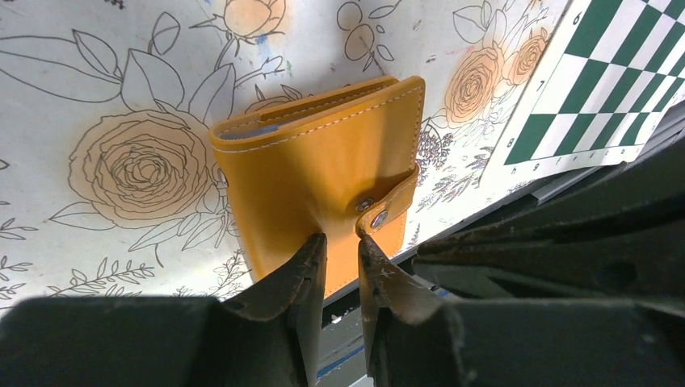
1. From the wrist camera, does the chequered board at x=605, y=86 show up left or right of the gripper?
It's right for the chequered board at x=605, y=86.
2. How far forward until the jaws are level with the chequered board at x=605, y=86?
5.8 inches along the approach axis.
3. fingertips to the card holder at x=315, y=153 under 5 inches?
yes
